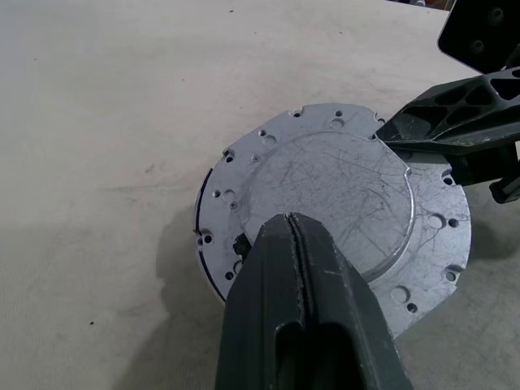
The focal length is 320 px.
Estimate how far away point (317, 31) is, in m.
0.292
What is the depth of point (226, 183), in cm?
12.4
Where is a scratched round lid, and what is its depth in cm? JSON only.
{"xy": [394, 211], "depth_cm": 10.4}
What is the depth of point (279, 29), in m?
0.287
